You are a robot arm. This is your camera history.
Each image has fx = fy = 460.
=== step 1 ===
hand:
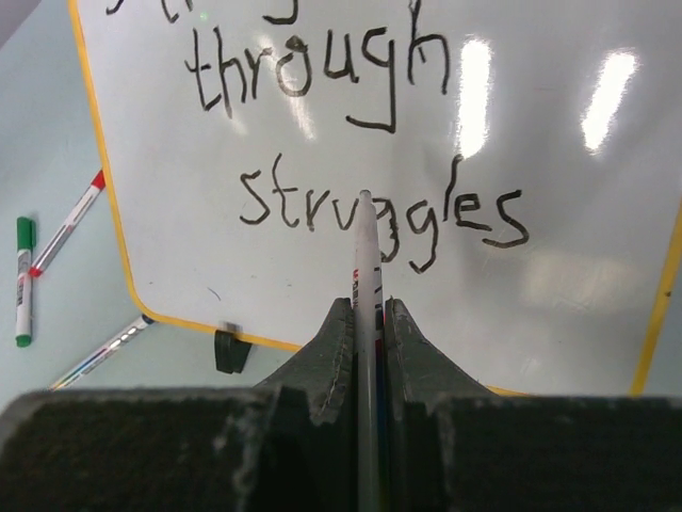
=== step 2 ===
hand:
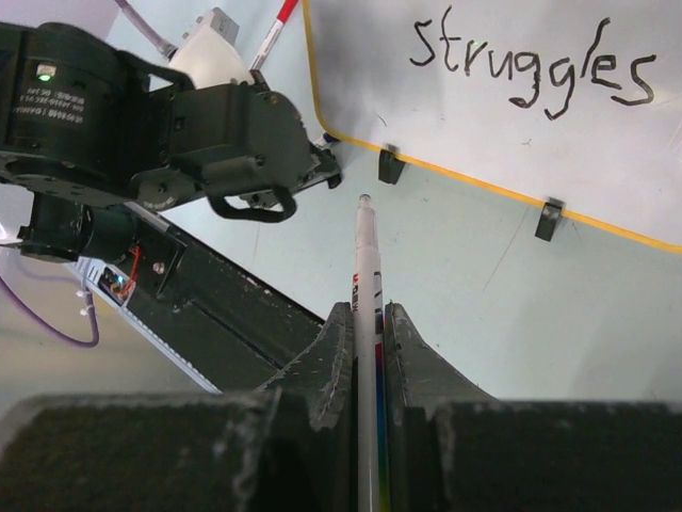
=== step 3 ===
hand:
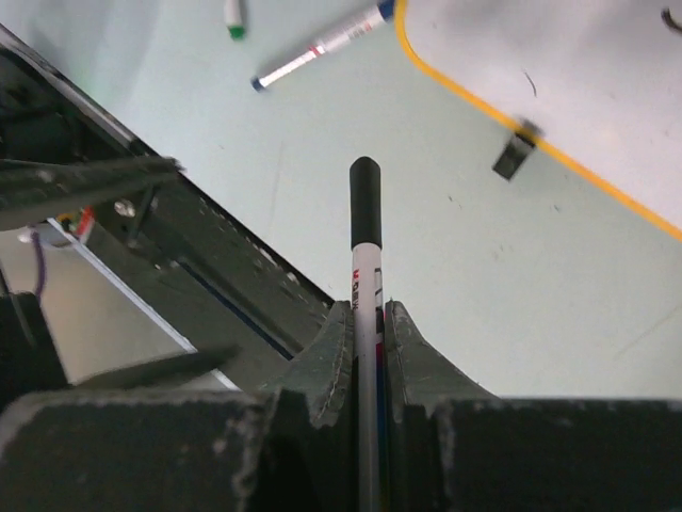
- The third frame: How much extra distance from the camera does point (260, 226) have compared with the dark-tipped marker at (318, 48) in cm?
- About 5.4 cm
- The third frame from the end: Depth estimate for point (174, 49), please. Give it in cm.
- About 27.0 cm
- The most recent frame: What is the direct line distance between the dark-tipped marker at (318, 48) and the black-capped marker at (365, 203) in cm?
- About 17.3 cm
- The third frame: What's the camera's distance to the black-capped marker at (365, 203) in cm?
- About 17.0 cm
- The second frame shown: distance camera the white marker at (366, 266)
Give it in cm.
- About 15.1 cm
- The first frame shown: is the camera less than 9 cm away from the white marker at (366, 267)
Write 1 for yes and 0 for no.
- 0
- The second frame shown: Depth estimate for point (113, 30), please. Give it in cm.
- About 70.2 cm
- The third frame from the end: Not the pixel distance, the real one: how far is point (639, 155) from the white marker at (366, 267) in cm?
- About 14.1 cm
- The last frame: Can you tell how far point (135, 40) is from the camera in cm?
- About 35.7 cm
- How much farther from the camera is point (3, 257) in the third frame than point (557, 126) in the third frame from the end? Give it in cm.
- 28.5 cm
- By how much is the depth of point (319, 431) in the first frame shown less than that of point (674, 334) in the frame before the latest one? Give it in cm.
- 25.9 cm
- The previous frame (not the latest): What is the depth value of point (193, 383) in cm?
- About 51.7 cm
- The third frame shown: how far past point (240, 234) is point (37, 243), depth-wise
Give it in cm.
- About 9.9 cm
